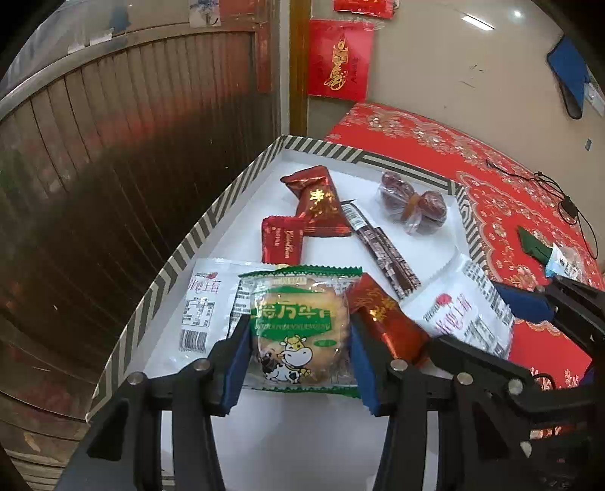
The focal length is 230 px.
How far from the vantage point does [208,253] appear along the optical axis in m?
0.180

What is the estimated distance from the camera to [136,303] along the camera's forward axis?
30.4cm

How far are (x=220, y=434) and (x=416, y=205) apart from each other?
0.231 m

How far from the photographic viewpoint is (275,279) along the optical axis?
11.6 centimetres

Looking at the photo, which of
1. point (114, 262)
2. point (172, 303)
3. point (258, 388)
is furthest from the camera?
point (114, 262)

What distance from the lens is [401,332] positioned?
0.121m

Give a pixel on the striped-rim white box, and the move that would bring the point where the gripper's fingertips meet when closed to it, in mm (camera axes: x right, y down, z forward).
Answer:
[182, 257], offset (-82, -37, 18)

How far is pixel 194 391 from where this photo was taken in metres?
0.062

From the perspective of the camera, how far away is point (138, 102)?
191 millimetres

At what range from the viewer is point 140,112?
202 millimetres

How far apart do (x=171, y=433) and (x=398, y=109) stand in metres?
0.758

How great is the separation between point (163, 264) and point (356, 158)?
340 millimetres

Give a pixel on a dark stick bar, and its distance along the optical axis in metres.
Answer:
[382,249], 0.181 metres

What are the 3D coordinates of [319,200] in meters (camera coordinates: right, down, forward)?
(0.017, -0.050, 0.188)

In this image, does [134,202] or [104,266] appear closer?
[104,266]

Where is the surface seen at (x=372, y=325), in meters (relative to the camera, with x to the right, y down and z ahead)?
(0.043, 0.038, 0.126)

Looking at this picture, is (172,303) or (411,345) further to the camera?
(172,303)

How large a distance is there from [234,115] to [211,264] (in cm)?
39.3

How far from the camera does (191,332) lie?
0.415 ft
